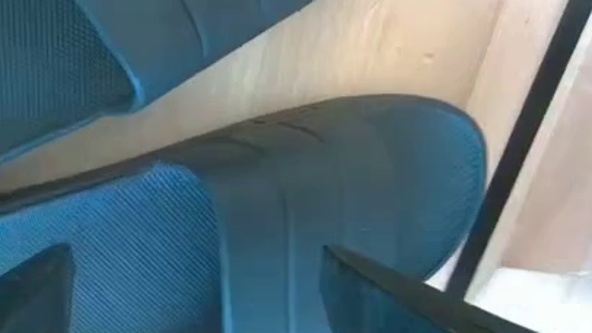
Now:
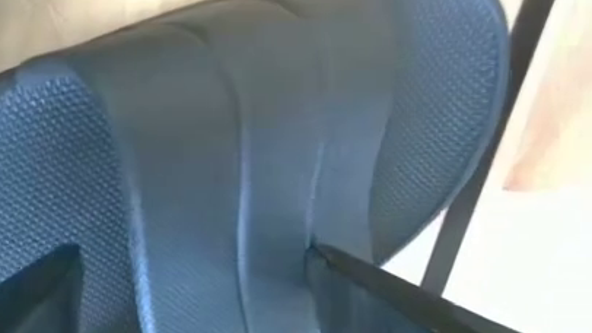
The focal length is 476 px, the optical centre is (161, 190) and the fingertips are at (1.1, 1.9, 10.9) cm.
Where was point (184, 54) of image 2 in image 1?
[253, 164]
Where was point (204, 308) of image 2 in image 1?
[264, 321]
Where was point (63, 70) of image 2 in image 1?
[181, 166]
